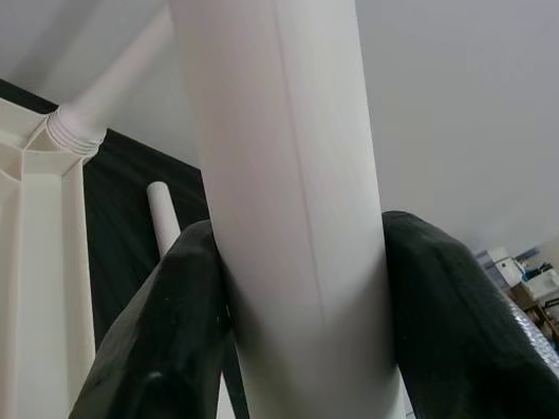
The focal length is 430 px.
Q1. depth of the point at [331, 292]
A1. Roughly 7.1 centimetres.

Q2. How far from the point at [261, 374] is the point at [130, 316]?
A2. Roughly 2.9 centimetres.

Q3. The point at [374, 401] or the point at [47, 38]: which one is nearer the camera?
A3. The point at [374, 401].

Q4. How far is the point at [335, 21] away from the point at [374, 401]?
A4. Roughly 6.6 centimetres.

